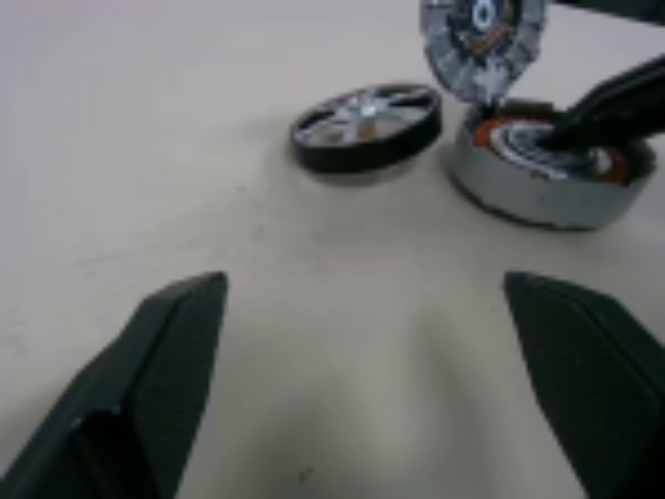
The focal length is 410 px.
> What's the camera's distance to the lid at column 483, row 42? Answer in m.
Maybe 0.223 metres.
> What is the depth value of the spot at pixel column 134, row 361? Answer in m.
That's 0.061 metres.
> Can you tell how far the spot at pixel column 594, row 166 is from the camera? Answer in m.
0.195 metres or so.
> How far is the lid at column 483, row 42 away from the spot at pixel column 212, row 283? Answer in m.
I'd say 0.213 metres.
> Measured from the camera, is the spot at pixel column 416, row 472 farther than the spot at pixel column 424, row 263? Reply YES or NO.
NO
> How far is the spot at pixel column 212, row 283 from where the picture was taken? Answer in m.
I'd say 0.092 metres.
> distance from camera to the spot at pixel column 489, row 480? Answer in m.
0.108 metres from the camera.
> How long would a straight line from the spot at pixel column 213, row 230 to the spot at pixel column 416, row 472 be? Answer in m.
I get 0.128 metres.
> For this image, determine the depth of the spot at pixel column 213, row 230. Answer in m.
It's roughly 0.186 metres from the lens.
